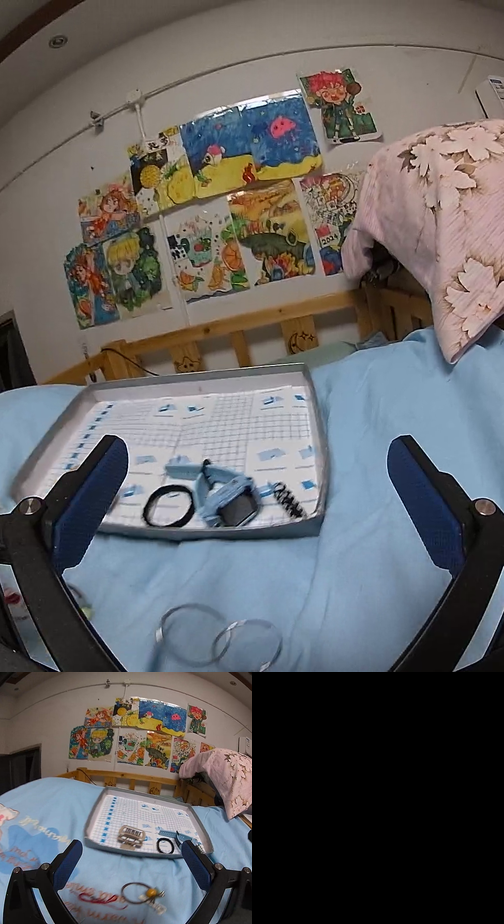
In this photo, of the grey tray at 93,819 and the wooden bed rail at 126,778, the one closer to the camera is the grey tray.
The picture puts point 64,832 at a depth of 0.25 meters.
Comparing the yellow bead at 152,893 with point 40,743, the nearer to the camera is the yellow bead at 152,893.
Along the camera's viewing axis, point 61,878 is 0.06 meters out.
